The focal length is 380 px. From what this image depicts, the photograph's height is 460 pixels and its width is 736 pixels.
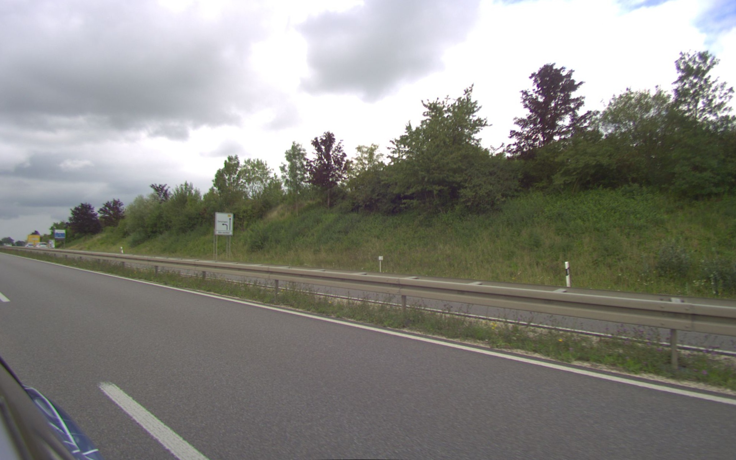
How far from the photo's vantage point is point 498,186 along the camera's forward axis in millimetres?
24605

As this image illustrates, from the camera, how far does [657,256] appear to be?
51.9ft

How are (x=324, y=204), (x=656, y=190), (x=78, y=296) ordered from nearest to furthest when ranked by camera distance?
(x=78, y=296) → (x=656, y=190) → (x=324, y=204)

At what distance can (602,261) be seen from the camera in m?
16.7

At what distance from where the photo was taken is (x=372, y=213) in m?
31.8

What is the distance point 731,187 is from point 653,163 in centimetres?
444

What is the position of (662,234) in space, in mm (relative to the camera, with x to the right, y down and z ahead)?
(13464, 226, 17125)

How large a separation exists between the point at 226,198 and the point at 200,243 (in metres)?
6.30

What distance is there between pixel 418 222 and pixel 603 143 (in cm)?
1169

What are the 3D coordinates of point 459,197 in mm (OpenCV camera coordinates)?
(7010, -2232, 27720)

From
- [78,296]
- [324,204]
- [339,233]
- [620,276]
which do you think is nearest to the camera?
[78,296]

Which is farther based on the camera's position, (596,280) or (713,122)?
(713,122)

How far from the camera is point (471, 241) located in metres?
22.7

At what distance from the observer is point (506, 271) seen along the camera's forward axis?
19.0 meters

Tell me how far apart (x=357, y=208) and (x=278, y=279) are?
2615 centimetres

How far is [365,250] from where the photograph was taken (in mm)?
26923

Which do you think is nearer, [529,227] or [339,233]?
[529,227]

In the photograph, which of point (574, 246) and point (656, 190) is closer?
point (574, 246)

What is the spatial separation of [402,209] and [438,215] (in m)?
3.19

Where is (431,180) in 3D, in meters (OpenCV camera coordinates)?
(4.53, -3.07, 25.26)

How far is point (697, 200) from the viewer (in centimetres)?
1815

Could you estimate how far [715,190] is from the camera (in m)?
17.6

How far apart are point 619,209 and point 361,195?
1862cm
